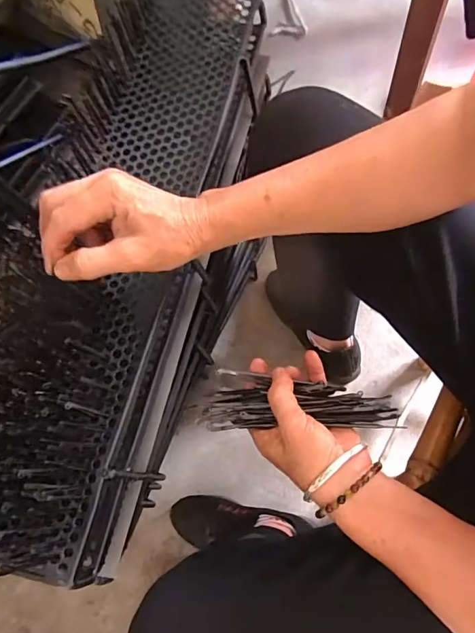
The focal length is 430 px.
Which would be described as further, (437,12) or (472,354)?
(437,12)

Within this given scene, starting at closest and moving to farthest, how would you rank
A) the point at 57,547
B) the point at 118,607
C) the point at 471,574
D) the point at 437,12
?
the point at 471,574 < the point at 57,547 < the point at 437,12 < the point at 118,607

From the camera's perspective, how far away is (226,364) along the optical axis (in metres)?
0.809

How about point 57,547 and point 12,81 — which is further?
point 12,81

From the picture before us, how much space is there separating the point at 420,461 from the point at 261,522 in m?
0.267

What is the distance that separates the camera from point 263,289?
0.871m

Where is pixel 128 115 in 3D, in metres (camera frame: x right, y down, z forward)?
(-0.107, -0.200, 0.507)

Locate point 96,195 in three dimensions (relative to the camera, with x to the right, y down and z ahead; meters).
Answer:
(-0.092, -0.076, 0.327)

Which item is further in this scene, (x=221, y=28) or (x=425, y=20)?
(x=425, y=20)

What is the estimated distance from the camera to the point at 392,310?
0.464m

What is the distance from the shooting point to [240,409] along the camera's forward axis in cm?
35.1

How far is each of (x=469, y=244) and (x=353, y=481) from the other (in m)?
0.245

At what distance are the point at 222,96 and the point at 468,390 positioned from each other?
394 mm

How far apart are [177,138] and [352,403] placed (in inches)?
12.83

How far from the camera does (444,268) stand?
1.327 ft

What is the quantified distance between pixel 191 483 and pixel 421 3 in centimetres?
76.8

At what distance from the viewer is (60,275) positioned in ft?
1.145

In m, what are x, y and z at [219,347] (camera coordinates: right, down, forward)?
(-0.028, 0.070, 0.832)

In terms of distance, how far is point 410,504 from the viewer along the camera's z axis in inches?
11.46

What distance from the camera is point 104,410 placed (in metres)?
0.378

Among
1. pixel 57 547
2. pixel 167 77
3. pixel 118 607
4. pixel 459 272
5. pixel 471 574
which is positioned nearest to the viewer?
pixel 471 574

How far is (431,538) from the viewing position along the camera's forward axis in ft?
0.901

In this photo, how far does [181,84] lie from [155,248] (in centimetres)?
25.6
